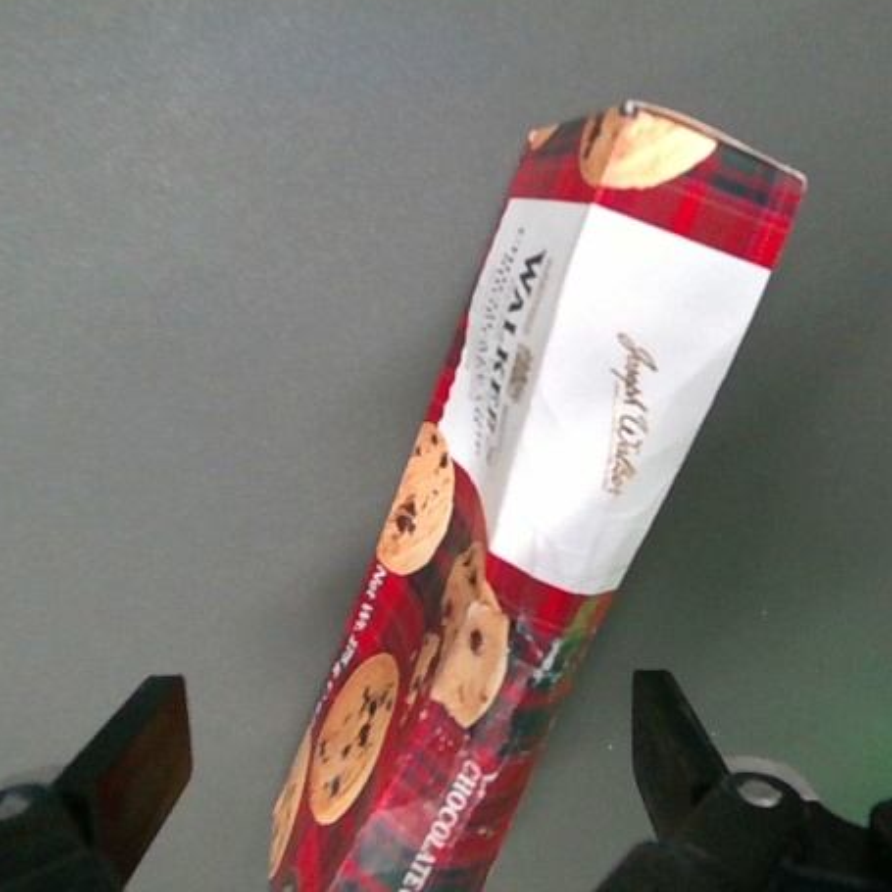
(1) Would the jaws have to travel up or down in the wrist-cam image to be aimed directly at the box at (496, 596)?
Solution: In the camera picture, the vertical way to aim at the box at (496, 596) is up.
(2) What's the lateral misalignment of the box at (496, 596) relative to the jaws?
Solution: For the fingers to line up with the box at (496, 596), the hand should shift 1.9 cm to the right.
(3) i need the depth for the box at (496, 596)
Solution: In this image, the depth of the box at (496, 596) is roughly 15.4 cm.
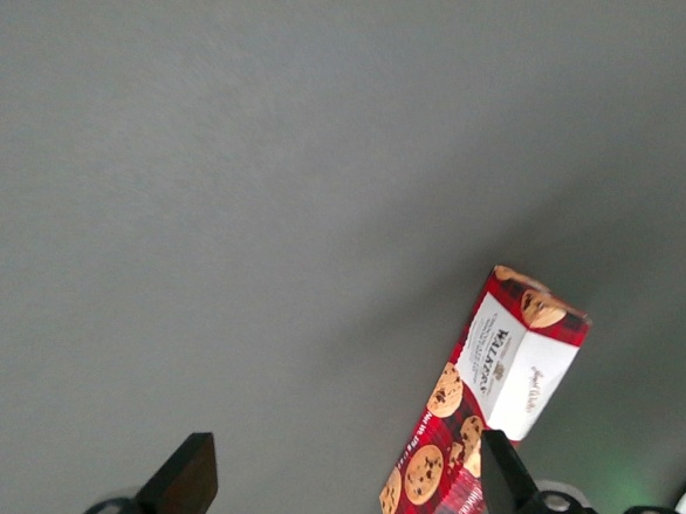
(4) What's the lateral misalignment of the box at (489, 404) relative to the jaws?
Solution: For the fingers to line up with the box at (489, 404), the hand should shift 8.9 cm to the right.
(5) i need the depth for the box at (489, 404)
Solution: In this image, the depth of the box at (489, 404) is roughly 30.8 cm.
